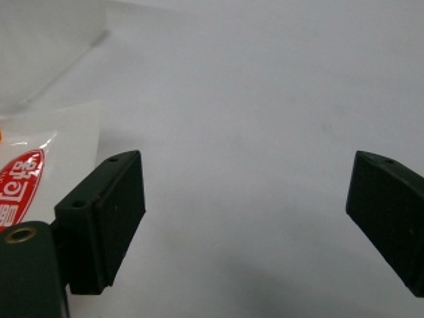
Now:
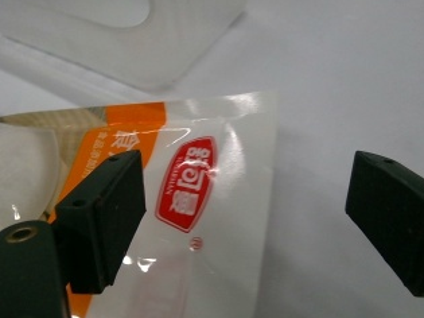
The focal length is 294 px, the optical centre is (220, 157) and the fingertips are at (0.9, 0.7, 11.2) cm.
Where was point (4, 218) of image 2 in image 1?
out of view
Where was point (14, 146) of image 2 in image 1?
out of view
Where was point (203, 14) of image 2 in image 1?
[50, 33]
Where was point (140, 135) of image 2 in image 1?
out of view
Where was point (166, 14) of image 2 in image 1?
out of view
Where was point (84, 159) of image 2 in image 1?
out of view
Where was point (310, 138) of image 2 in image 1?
[154, 142]
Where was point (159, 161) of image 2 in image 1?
out of view
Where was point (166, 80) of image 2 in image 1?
[16, 100]
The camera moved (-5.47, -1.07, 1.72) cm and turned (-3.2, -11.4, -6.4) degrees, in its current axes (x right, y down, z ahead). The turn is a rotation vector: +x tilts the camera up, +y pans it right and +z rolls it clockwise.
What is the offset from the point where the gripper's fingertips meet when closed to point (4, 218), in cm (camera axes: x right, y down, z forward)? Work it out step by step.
In image 1: out of view, so can't triangulate
Depth by eye ≈ 14.5 cm
Right of the camera ≈ -10.8 cm
Down from the camera ≈ 3.1 cm
Offset = (right, down, depth) − fingertips = (-10.8, 3.1, 14.5) − (0.9, 0.7, 11.2) = (-11.7, 2.4, 3.3) cm
Between the fingers? no
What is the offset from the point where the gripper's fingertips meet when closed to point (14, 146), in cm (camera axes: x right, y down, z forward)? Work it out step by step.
In image 1: out of view, so can't triangulate
Depth by eye ≈ 16.4 cm
Right of the camera = (x − centre x) × depth ÷ focal length = (14 − 220) × 16.4 ÷ 294 = -11.5 cm
Down from the camera = (y − centre y) × depth ÷ focal length = (146 − 157) × 16.4 ÷ 294 = -0.6 cm
Offset = (right, down, depth) − fingertips = (-11.5, -0.6, 16.4) − (0.9, 0.7, 11.2) = (-12.4, -1.3, 5.2) cm
Between the fingers? no
